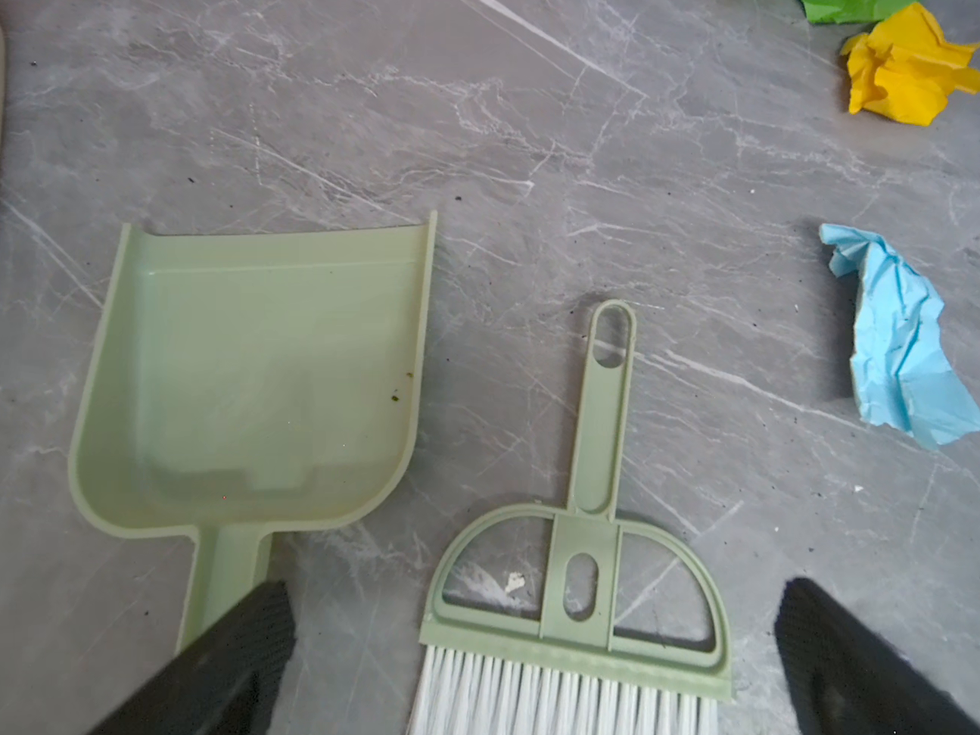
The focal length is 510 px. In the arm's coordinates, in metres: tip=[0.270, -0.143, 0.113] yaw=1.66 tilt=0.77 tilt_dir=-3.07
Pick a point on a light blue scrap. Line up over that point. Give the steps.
Light blue scrap: at (910, 393)
Spot straight below the gripper: (525, 550)
Gap right in the image ≈ 0.143 m
Gap up in the image ≈ 0.051 m
Image right, in the arm's axes = (cos(yaw), sin(yaw)) = (cos(1.66), sin(1.66)) = (-0.089, 0.996)
Image up, in the arm's axes = (-sin(yaw), cos(yaw)) = (-0.996, -0.089)
Move = gap right × image right + gap up × image up = 0.143 × (-0.089, 0.996) + 0.051 × (-0.996, -0.089) = (-0.064, 0.138) m
New position = tip + move = (0.270, -0.143) + (-0.064, 0.138) = (0.206, -0.005) m
Length of the move = √((-0.064)² + 0.138²) = 0.152 m
Lined up before the move (within 0.02 m)? 0.152 ≥ 0.02, so no
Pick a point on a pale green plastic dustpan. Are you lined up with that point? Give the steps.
Pale green plastic dustpan: at (249, 402)
Spot straight below the gripper: (525, 550)
Gap right in the image ≈ -0.111 m
Gap up in the image ≈ 0.051 m
Image right, in the arm's axes = (cos(yaw), sin(yaw)) = (cos(1.66), sin(1.66)) = (-0.089, 0.996)
Image up, in the arm's axes = (-sin(yaw), cos(yaw)) = (-0.996, -0.089)
Move = gap right × image right + gap up × image up = -0.111 × (-0.089, 0.996) + 0.051 × (-0.996, -0.089) = (-0.041, -0.115) m
New position = tip + move = (0.270, -0.143) + (-0.041, -0.115) = (0.229, -0.258) m
Length of the move = √((-0.041)² + (-0.115)²) = 0.122 m
Lined up (within 0.02 m)? 0.122 ≥ 0.02, so no
